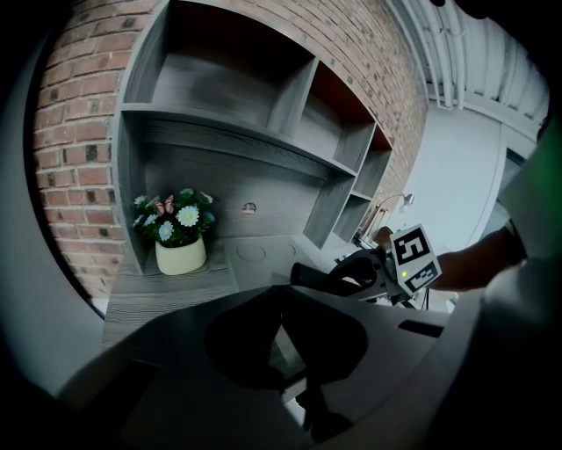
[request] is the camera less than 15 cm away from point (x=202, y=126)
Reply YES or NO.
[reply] NO
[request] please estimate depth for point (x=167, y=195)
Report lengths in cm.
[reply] 29.0
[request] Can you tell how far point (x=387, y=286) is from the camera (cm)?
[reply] 17.1
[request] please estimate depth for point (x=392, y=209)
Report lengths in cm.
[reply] 143.3
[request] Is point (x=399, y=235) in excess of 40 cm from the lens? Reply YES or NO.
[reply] NO
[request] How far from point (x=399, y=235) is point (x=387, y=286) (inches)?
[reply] 3.5
